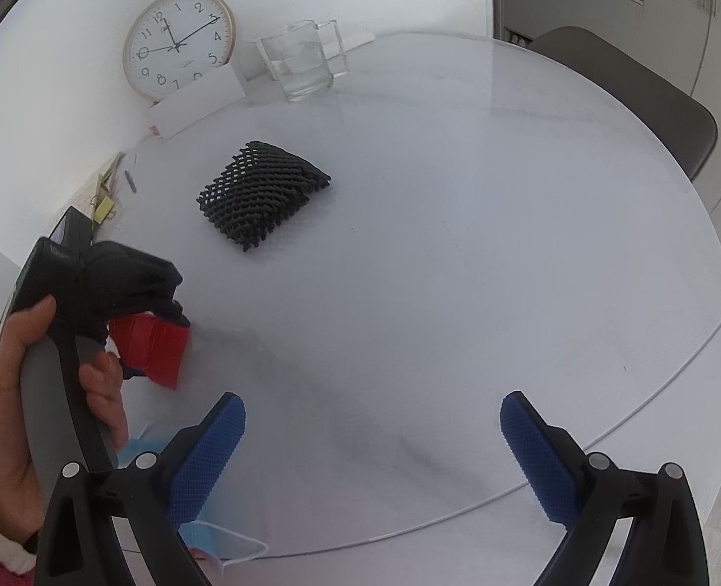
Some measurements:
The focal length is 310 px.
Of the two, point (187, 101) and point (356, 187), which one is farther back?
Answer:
point (187, 101)
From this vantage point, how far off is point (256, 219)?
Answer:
26.6 centimetres
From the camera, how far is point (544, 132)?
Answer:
29.1 centimetres
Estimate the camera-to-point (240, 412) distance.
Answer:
10.4 centimetres
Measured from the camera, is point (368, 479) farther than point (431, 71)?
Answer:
no
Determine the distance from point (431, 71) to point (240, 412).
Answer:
52.3 centimetres
